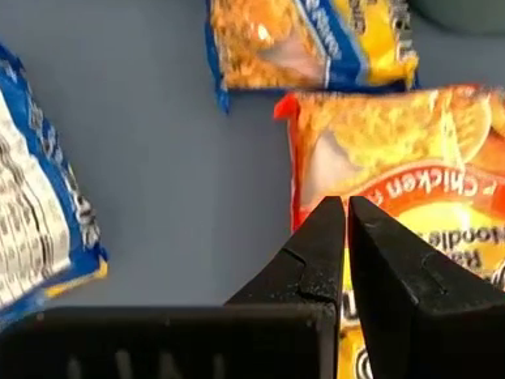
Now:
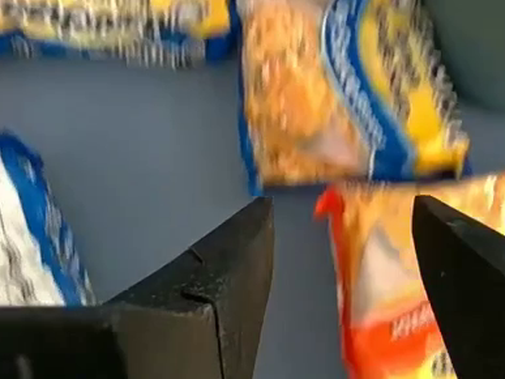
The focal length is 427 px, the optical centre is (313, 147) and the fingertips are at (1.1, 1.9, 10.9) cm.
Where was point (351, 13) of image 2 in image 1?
out of view
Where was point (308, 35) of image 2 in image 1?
out of view
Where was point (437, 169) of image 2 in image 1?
[387, 81]
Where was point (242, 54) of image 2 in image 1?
out of view
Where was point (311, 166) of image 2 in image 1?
[271, 73]
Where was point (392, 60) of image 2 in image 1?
out of view
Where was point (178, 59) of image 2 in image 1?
out of view
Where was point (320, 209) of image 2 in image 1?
[278, 114]
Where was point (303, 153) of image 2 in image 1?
[264, 62]
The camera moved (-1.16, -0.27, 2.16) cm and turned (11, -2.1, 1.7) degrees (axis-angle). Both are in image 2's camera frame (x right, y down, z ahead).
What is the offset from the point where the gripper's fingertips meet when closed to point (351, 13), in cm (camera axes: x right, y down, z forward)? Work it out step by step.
In image 1: out of view, so can't triangulate
Estimated depth ≈ 20.9 cm
Right of the camera = (x − centre x) × depth / focal length = (351 − 313) × 20.9 / 427 = 1.9 cm
Down from the camera = (y − centre y) × depth / focal length = (13 − 147) × 20.9 / 427 = -6.6 cm
Offset = (right, down, depth) − fingertips = (1.9, -6.6, 20.9) − (1.1, 1.9, 10.9) = (0.8, -8.5, 10.0) cm
Is that point where the fingertips would close? no
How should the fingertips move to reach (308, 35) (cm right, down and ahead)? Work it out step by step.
In image 1: out of view, so can't triangulate
Estimated depth ≈ 20.1 cm
Right of the camera = (x − centre x) × depth / focal length = (308 − 313) × 20.1 / 427 = -0.2 cm
Down from the camera = (y − centre y) × depth / focal length = (35 − 147) × 20.1 / 427 = -5.3 cm
Offset = (right, down, depth) − fingertips = (-0.2, -5.3, 20.1) − (1.1, 1.9, 10.9) = (-1.3, -7.2, 9.2) cm
Is that point where the fingertips would close? no
